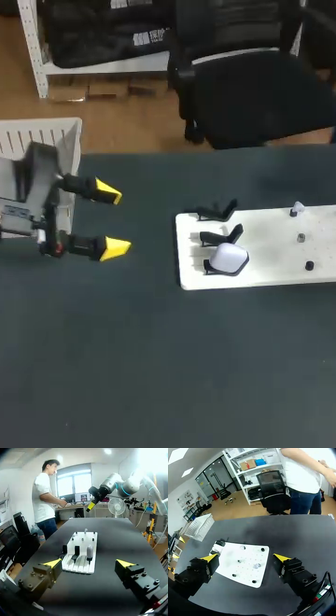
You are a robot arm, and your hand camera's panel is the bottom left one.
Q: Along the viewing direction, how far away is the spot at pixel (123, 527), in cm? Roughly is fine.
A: 54 cm
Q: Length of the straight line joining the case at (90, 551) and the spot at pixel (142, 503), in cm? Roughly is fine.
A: 284 cm
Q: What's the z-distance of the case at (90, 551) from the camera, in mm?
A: 256 mm
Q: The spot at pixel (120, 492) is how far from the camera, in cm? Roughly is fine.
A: 39 cm
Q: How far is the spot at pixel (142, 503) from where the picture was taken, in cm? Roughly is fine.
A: 188 cm
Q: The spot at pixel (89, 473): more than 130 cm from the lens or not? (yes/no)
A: Yes
